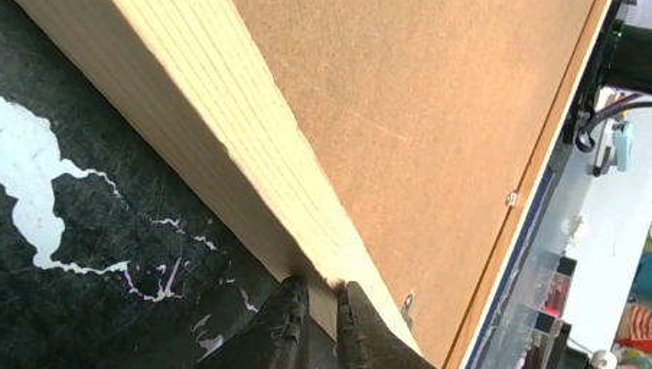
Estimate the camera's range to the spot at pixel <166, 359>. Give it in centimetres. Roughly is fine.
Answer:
around 13 cm
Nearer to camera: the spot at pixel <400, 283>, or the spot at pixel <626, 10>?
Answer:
the spot at pixel <400, 283>
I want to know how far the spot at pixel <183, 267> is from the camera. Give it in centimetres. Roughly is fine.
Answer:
around 12 cm
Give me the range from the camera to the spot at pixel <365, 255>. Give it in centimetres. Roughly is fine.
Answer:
around 15 cm
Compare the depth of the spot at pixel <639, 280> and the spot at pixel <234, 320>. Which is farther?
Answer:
the spot at pixel <639, 280>
